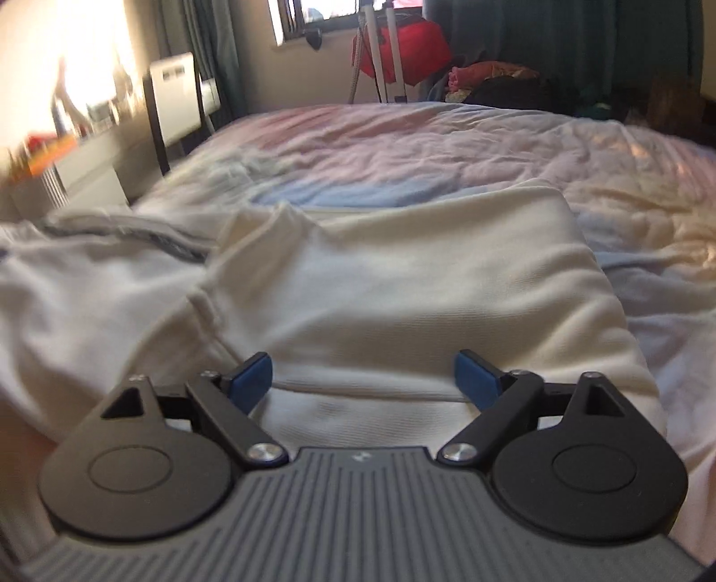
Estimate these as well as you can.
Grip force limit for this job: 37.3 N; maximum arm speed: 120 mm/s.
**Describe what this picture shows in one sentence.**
A dark gripper with two blue-tipped fingers faces a cream-colored piece of fabric lying on a bed with rumpled pastel bedding, with a window and curtains in the background.

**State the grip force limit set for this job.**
The grip force limit is 37.3 N.

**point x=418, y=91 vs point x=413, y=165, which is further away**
point x=418, y=91

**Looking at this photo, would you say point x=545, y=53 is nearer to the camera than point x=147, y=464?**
No

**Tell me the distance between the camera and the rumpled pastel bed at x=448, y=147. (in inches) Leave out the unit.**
18.4

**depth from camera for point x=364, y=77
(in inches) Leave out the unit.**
61.6

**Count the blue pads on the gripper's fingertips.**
There are two blue pads.

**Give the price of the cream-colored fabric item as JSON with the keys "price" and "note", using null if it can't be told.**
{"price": null, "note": "The price can't be told from the photo."}

